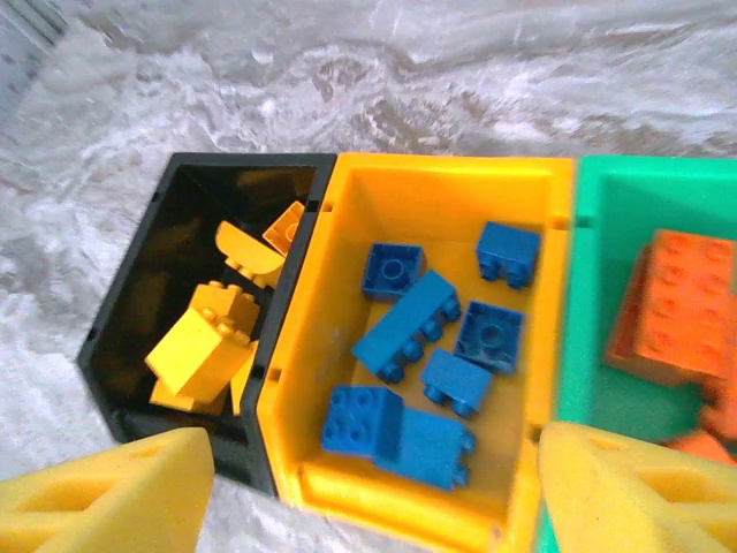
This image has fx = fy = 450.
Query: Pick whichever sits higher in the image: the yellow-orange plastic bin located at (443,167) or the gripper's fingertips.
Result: The yellow-orange plastic bin located at (443,167).
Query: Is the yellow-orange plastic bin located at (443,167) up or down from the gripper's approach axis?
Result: Up.
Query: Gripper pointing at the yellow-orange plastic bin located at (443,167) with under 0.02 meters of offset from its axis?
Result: No.
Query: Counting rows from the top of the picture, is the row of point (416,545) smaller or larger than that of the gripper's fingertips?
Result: Larger.
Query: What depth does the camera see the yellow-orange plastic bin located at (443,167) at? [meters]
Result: 0.226 meters.
